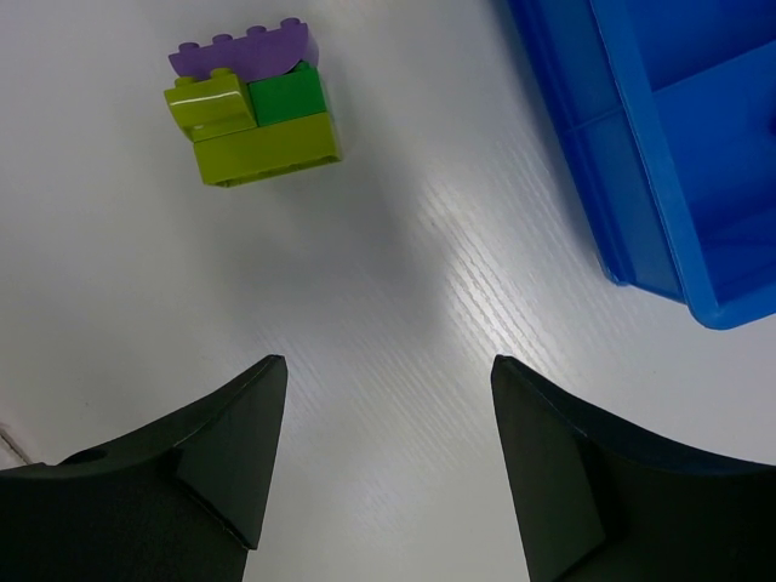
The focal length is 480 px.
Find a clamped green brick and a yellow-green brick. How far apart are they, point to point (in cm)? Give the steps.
Clamped green brick: at (211, 108), depth ≈ 20.1 cm
Yellow-green brick: at (238, 158), depth ≈ 21.6 cm
Gap in the image plane ≈ 1.8 cm
Depth gap = 21.6 - 20.1 = 1.5 cm
Straight-line distance = √(gap in the image plane² + depth gap²) = √(1.8² + 1.5²) = 2.3 cm
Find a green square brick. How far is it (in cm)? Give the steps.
Position in the image: (286, 97)
Edges: (253, 102), (320, 85)
Apparent span = √((320 - 253)² + (102 - 85)²) = 69 px
Actual span ≈ 3.1 cm
Depth = focal length × actual span / apparent span = 480 × 3.1 / 69 = 21.6 cm
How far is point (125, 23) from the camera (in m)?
0.233
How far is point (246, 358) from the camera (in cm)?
26.2
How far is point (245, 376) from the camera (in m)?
0.124
